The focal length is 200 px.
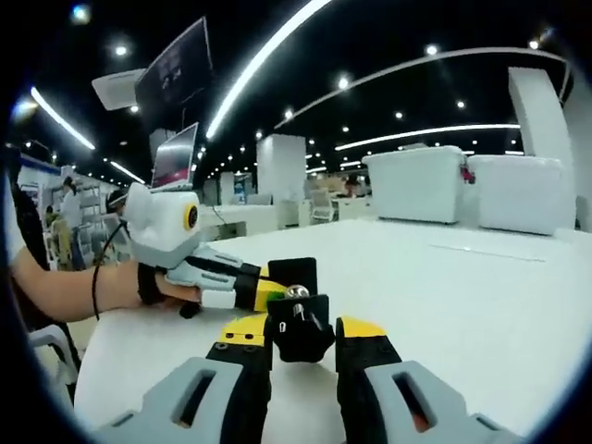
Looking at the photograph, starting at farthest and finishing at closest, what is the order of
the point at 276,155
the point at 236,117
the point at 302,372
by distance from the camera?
the point at 276,155 > the point at 236,117 > the point at 302,372

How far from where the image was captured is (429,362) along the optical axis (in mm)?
92

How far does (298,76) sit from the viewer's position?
261.2 centimetres

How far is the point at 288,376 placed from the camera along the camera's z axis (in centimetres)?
10.2

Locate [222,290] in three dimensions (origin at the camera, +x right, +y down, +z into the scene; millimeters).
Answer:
(-75, 61, 155)

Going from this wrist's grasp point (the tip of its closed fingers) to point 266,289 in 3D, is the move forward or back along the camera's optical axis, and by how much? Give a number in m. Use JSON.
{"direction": "forward", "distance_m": 0.046}

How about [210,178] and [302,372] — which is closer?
[302,372]

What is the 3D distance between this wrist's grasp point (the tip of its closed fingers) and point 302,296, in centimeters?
3.6

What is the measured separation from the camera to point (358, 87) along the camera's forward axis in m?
3.012

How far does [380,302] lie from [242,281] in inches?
5.73

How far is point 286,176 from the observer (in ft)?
15.700

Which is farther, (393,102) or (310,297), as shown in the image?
(393,102)

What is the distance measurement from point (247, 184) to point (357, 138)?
10.732 feet

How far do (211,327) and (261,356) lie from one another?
123mm

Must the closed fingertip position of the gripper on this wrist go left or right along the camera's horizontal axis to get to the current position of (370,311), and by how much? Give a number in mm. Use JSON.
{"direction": "right", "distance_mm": 53}

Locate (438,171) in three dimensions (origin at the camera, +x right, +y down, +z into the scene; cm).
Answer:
(47.0, -18.2, 56.5)

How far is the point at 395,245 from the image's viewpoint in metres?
0.407

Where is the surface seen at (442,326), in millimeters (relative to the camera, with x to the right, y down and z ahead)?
(121, 93, 125)

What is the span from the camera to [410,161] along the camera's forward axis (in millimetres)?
641

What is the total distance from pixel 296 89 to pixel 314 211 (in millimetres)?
2367

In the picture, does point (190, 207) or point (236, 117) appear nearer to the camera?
point (190, 207)

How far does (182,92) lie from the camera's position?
1.692 feet

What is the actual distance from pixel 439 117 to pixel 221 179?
19.563 feet

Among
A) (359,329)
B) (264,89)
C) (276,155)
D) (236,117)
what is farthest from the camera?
(276,155)

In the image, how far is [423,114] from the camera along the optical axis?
11.304ft

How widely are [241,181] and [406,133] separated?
4.569 metres

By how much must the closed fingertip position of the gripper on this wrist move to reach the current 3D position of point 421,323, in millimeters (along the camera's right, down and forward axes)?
(93, 37, 12)
